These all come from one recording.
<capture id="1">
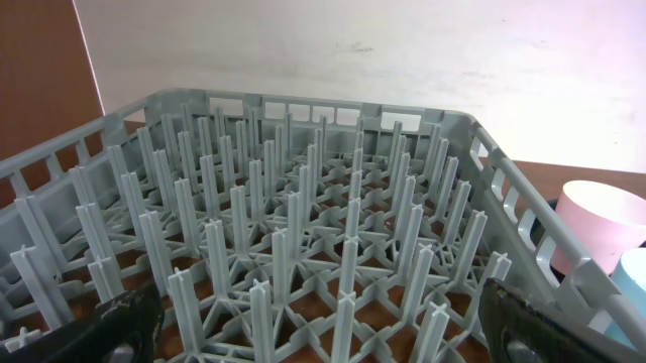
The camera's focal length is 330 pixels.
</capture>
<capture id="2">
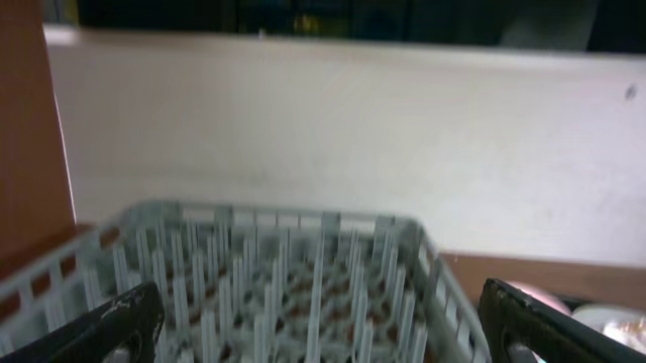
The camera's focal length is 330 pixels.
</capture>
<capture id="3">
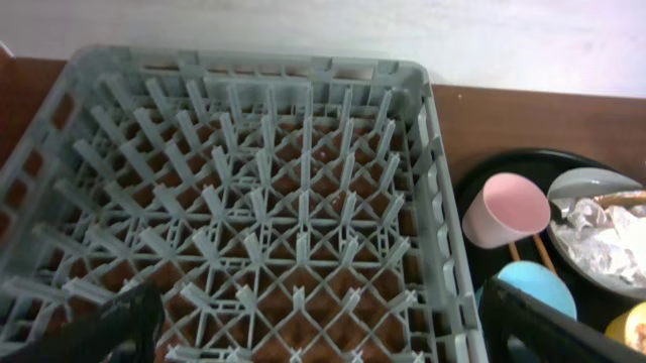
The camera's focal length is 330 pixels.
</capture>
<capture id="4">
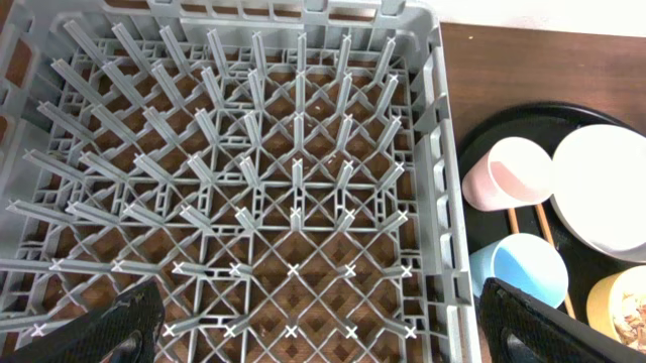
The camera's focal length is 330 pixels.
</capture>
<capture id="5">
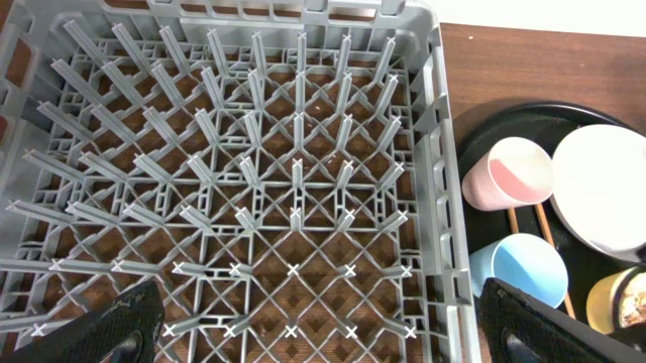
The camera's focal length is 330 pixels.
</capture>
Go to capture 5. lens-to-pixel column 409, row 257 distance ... 39.0 centimetres
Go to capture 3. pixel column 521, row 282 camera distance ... 34.8 centimetres
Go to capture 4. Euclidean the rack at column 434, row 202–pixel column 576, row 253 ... 21.8 centimetres
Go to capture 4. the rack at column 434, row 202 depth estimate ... 36.7 centimetres
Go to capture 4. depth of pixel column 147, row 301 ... 8.8 centimetres
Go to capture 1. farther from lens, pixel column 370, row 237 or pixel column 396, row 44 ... Pixel column 396, row 44
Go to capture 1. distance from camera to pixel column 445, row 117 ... 50.1 centimetres
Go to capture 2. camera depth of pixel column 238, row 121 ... 61.8 centimetres
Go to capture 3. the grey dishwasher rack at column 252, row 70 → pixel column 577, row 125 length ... 55.8 centimetres
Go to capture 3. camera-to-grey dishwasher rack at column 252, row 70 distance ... 48.3 centimetres
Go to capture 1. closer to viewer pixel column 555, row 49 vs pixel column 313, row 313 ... Pixel column 313, row 313
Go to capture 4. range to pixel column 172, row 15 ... 42.1 centimetres
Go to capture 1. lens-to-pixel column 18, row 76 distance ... 49.7 centimetres
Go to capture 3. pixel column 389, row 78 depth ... 48.7 centimetres
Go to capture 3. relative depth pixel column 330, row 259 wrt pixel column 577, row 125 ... -15.6 centimetres
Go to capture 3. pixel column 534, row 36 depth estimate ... 50.8 centimetres
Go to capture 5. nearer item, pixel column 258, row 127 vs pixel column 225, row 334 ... Pixel column 225, row 334
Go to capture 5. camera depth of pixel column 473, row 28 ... 52.5 centimetres
